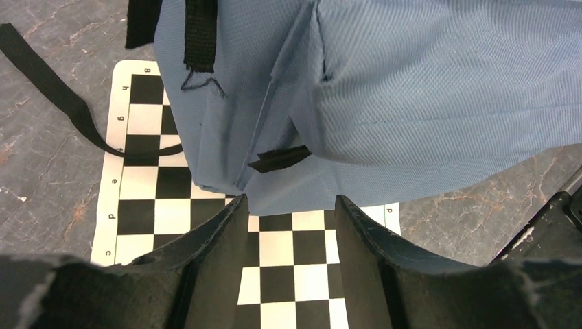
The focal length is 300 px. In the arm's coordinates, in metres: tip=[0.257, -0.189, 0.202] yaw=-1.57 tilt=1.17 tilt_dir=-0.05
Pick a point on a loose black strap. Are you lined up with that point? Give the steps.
Loose black strap: at (62, 103)
Going straight down, the gripper lands at: (272, 229)
Error right in the image ≈ -0.239 m
Error up in the image ≈ 0.136 m
Image right, in the arm's axes = (cos(yaw), sin(yaw)) = (cos(-1.57), sin(-1.57)) = (0.001, -1.000)
Image up, in the arm's axes = (-sin(yaw), cos(yaw)) = (1.000, 0.001)
Move = error right · image right + error up · image up = -0.239 · (0.001, -1.000) + 0.136 · (1.000, 0.001) = (0.136, 0.239) m
Goal = tip + move = (0.257, -0.189) + (0.136, 0.239) = (0.393, 0.050) m
Length of the move = √(0.136² + 0.239²) = 0.275 m
Lined up (within 0.02 m)? 0.275 ≥ 0.02, so no
